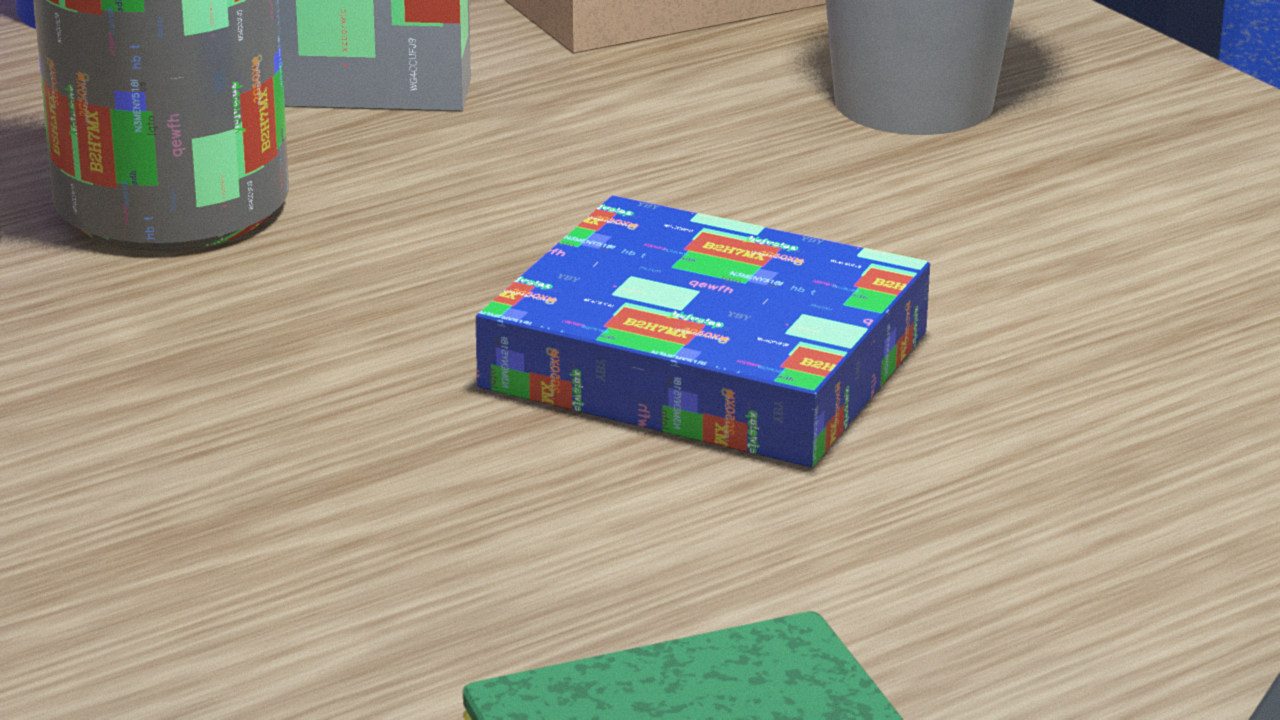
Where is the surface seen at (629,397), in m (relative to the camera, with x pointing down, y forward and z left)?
(0.011, 0.899, 0.003)

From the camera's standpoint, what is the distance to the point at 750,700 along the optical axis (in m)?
0.73

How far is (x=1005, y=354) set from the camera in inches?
37.19

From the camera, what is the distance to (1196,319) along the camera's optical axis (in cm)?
96.6

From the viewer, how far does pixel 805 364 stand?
2.900ft

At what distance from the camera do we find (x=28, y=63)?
1144mm

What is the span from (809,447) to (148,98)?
25.2cm

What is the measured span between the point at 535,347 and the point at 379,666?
0.483 ft

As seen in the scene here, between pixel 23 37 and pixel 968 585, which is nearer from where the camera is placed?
pixel 968 585

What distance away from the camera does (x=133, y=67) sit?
96.7 cm

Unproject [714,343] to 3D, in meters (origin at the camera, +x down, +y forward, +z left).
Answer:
(-0.005, 0.895, -0.022)

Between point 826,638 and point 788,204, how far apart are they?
30.6 centimetres

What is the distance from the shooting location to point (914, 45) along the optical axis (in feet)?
3.51

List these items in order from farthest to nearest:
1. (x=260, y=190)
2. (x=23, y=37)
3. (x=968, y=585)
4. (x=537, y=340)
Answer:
(x=23, y=37) → (x=260, y=190) → (x=537, y=340) → (x=968, y=585)

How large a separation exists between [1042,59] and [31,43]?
0.39m

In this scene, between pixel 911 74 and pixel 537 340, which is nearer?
pixel 537 340

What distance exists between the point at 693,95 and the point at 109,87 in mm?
242

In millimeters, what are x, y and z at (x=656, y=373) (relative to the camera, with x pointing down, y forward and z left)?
(4, 891, -5)

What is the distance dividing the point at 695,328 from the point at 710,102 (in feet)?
0.75

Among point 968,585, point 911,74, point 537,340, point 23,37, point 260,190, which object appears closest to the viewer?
point 968,585

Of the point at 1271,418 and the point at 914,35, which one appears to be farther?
the point at 914,35

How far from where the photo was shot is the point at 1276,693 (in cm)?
76.8

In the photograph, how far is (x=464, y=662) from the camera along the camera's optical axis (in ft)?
2.60
